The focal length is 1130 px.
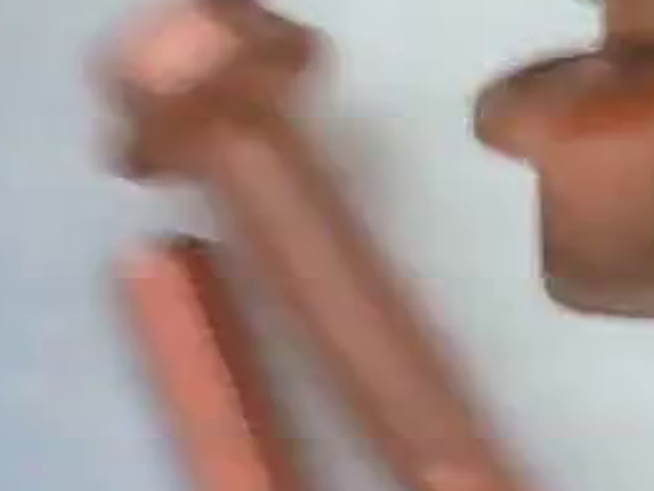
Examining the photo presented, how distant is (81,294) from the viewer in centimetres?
26.3

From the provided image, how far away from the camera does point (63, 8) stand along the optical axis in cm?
25.1

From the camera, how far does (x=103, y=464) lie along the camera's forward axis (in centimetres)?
26.9

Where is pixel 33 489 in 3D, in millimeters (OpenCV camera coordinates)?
(-68, 56, 270)

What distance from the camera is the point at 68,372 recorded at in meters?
0.266

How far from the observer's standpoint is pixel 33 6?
0.251 m

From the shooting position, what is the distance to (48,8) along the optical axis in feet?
0.823

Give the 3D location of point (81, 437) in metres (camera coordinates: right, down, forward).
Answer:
(-0.057, 0.044, 0.269)

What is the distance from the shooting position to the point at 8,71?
0.254 metres

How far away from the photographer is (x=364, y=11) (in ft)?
0.804

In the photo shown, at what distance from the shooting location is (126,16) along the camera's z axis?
0.250 meters

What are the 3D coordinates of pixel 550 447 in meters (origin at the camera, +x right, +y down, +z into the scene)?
(0.051, 0.046, 0.259)
